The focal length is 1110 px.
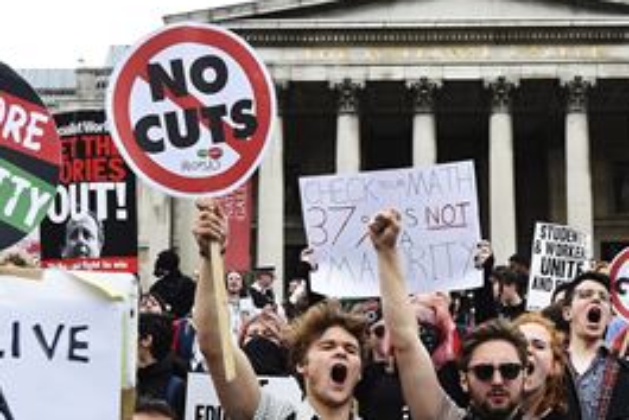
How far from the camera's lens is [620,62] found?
3392cm

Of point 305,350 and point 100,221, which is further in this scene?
point 100,221

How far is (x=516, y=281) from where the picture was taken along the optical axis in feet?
38.9

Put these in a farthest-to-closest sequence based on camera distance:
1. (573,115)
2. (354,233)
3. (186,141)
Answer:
(573,115) > (354,233) > (186,141)

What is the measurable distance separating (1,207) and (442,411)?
5.78 ft

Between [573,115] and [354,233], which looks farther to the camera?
[573,115]

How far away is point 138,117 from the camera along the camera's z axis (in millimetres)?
4742

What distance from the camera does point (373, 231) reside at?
4527 millimetres

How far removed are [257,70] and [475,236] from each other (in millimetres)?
2331

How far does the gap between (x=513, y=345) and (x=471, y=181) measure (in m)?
2.95

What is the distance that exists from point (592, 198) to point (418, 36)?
8349 mm

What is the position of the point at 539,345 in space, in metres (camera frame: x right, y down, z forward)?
(0.99, 0.59, 4.78)

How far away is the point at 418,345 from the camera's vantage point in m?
4.25

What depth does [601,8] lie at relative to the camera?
34173 mm

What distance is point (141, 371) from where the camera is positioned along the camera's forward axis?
584 cm

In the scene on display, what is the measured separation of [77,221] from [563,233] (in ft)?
16.3

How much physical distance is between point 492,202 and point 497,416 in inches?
1157

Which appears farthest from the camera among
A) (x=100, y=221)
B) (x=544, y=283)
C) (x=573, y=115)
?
(x=573, y=115)

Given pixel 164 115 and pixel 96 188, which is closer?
pixel 164 115

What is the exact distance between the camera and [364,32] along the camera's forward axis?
34604 millimetres

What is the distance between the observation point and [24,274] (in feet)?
8.23

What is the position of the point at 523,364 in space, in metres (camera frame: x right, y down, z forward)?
(0.76, 0.56, 3.93)

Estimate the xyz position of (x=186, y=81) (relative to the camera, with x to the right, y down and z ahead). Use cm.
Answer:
(-53, -53, 478)
